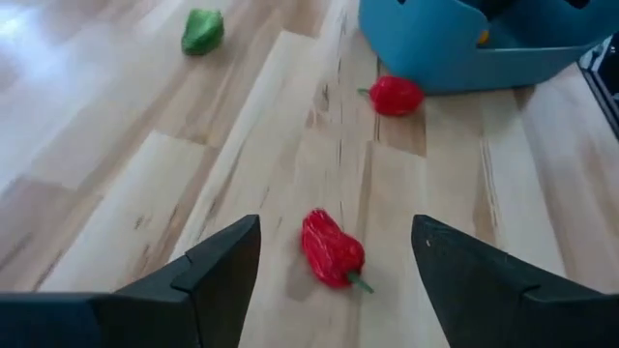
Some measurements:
Only counting the approach direction, the red pepper at column 331, row 250 is forward of the fingertip plane by 3 cm.
The end effector points straight at the red pepper at column 331, row 250 after shifting 0 cm to the left and 3 cm down.
